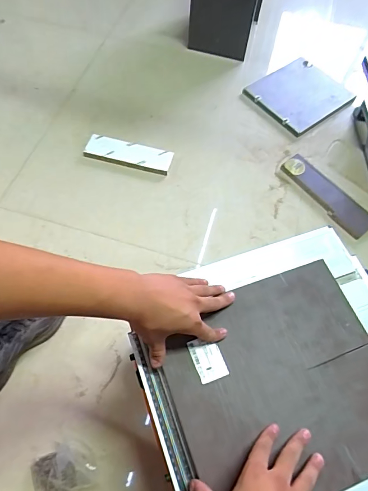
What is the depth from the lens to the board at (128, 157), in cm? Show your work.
Edge pixels: (86, 144), (171, 164)
Real span across the view ~ 26.1 cm
Apparent span = sqrt((171 - 86)**2 + (164 - 144)**2) = 87 px
Focal length ~ 360 px
Depth = focal length * real span / apparent span = 360 * 26.1 / 87 = 108.0 cm
